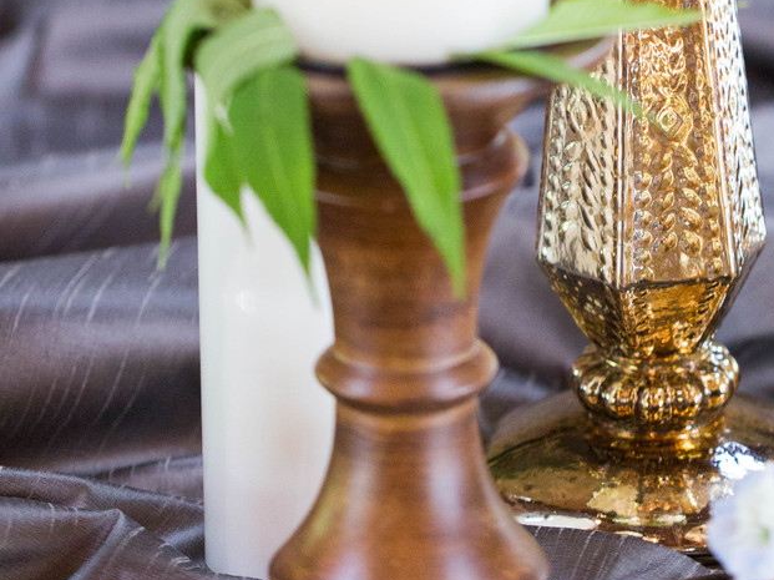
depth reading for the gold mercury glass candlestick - 42.2 inches
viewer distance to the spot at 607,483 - 42.1 inches
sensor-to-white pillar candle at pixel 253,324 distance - 39.8 inches
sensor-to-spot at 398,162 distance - 33.6 inches
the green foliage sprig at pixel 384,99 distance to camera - 33.9 inches
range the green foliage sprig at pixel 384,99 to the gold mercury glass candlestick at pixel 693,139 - 8.8 inches
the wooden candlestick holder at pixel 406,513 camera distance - 35.9 inches
